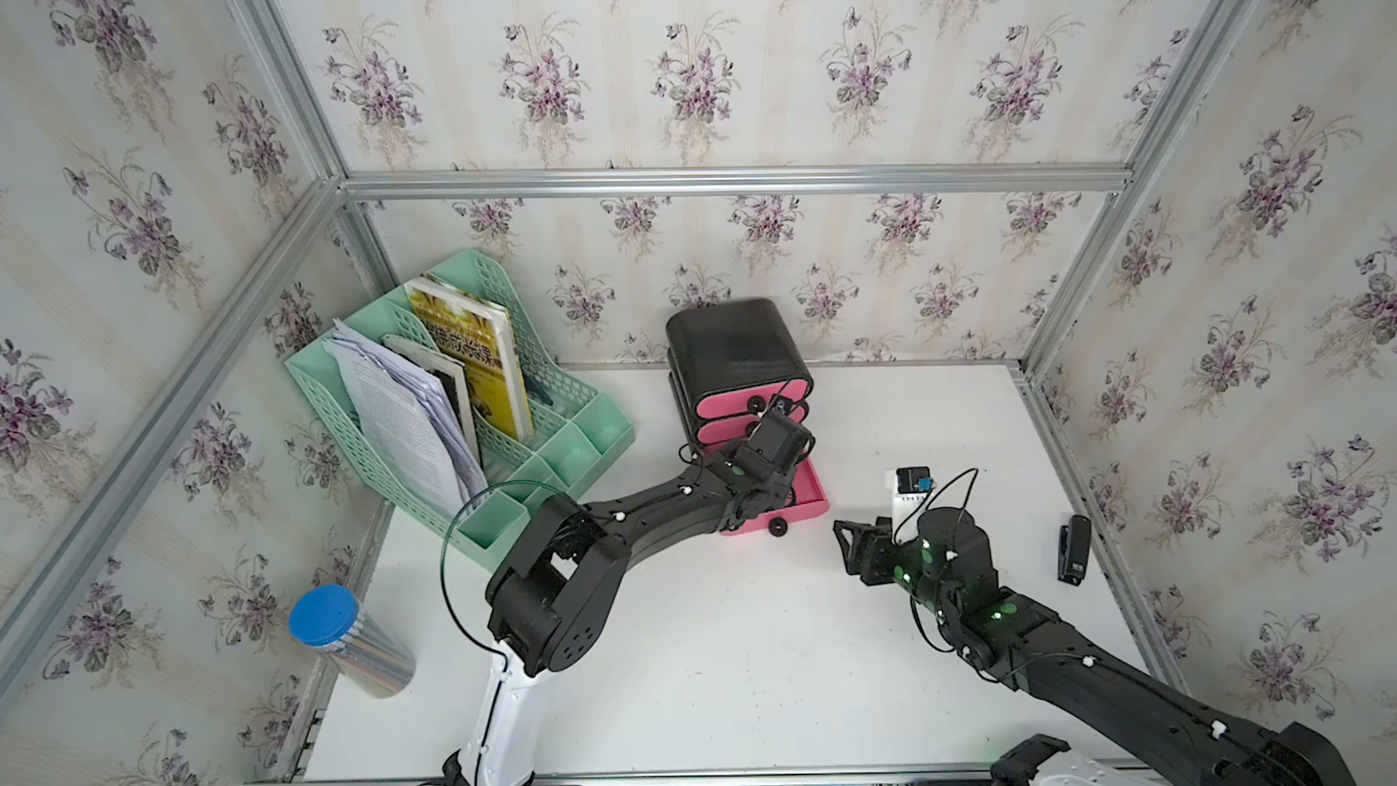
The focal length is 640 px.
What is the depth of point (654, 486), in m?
0.639
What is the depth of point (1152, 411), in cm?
97.7
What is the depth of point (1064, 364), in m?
1.197
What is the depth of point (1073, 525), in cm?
97.0
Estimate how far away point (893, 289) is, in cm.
115.5
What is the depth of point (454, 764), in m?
0.647
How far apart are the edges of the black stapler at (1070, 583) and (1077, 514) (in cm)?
10.6
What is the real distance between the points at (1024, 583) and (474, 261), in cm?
100.9
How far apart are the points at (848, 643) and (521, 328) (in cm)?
72.2
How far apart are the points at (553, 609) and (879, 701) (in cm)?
52.0
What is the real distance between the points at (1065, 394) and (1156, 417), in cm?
21.7
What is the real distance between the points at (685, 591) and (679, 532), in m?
0.353
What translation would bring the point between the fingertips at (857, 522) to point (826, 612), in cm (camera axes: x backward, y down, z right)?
-6.5, 13.9, -3.0
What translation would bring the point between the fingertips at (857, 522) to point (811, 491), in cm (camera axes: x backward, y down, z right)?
-17.2, -2.3, -3.4
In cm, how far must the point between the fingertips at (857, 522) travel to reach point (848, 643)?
17.7
